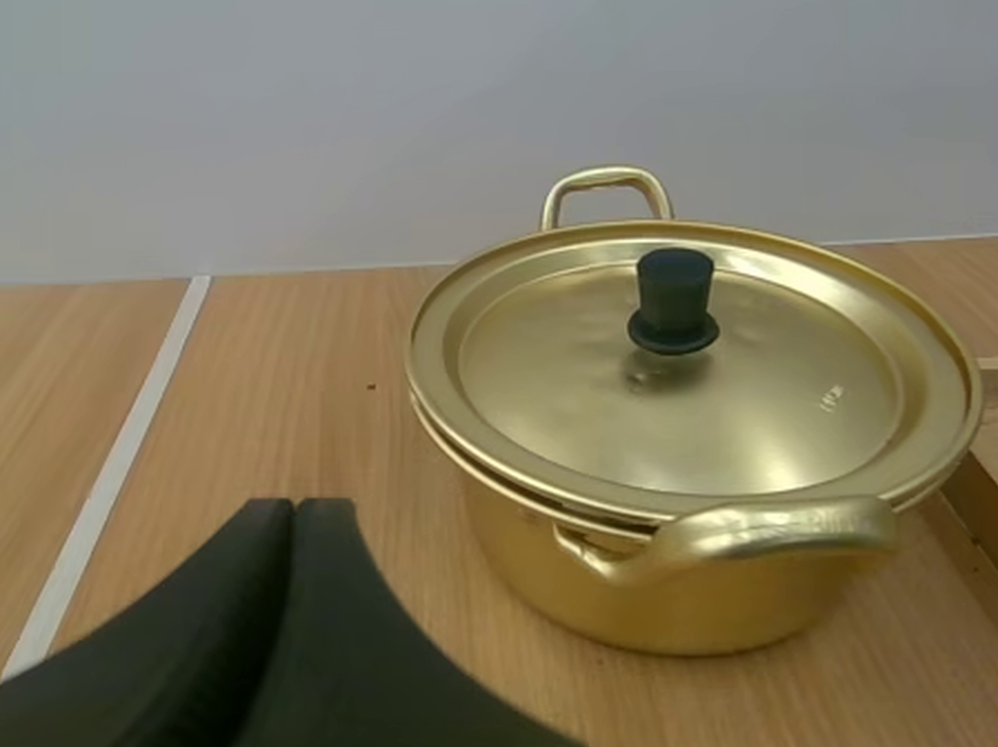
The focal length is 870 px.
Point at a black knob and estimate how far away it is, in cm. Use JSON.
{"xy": [674, 325], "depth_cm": 26.1}
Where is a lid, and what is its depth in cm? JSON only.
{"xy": [634, 370], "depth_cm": 26.0}
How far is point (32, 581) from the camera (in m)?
0.302
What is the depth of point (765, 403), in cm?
24.2
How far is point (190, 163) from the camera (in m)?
0.462
